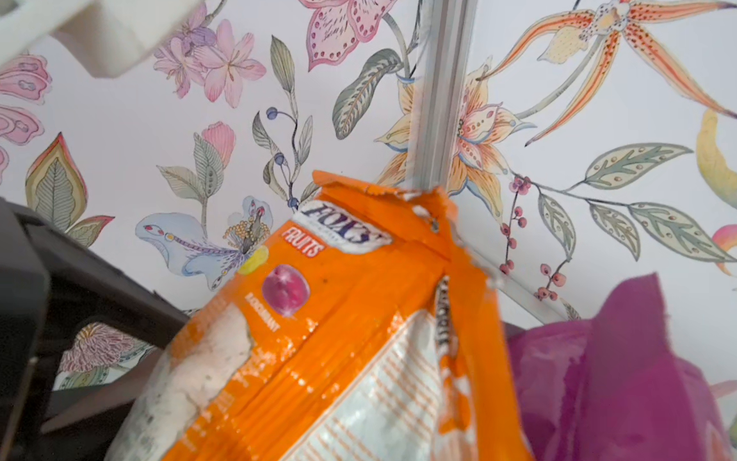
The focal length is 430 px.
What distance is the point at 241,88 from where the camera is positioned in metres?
0.393

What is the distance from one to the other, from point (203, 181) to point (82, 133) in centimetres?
10.6

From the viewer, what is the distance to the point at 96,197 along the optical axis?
35.7 cm

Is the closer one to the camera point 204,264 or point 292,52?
point 292,52

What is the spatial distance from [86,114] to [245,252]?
20.3 centimetres

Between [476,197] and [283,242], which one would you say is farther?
[476,197]

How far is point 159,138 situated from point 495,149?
1.190 ft

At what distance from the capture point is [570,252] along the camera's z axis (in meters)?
0.487

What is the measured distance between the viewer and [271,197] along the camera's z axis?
0.469 metres

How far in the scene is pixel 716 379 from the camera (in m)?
0.405

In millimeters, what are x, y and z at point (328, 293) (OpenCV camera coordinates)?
(-10, 15, 106)

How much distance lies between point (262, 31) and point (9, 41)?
329 millimetres

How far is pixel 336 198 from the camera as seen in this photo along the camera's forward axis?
5.00 inches

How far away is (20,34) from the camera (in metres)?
0.077

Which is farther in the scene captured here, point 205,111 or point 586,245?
point 586,245

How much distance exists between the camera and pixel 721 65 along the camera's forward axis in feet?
1.130

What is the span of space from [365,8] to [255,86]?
129 millimetres

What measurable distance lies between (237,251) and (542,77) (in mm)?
358

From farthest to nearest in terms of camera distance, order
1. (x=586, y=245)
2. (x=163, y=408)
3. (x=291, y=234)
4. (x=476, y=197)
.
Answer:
(x=476, y=197) > (x=586, y=245) > (x=291, y=234) > (x=163, y=408)

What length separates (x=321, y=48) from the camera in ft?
1.388

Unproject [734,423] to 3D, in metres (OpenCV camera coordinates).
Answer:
(0.337, 0.168, 0.402)

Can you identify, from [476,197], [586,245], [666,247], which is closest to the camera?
[666,247]

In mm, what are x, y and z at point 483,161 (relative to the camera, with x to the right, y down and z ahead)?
(139, -77, 543)
